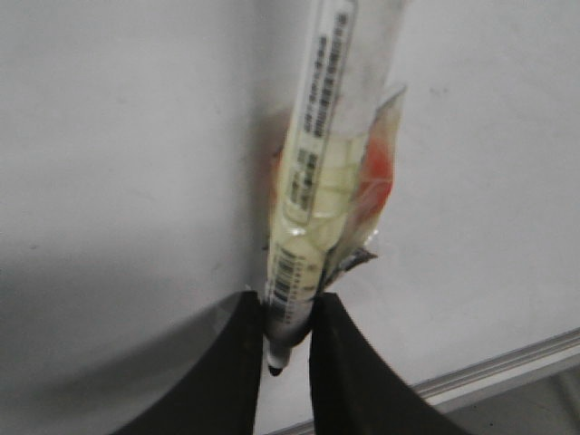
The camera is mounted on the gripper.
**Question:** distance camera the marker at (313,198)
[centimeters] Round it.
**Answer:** Roughly 9 cm

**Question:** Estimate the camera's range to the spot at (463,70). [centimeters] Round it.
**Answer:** Roughly 11 cm

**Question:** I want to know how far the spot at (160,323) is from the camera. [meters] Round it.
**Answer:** Roughly 0.12 m

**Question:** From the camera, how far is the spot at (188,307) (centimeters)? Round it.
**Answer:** Roughly 12 cm

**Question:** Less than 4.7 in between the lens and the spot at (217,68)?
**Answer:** Yes

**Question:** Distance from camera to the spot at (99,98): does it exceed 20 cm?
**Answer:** No

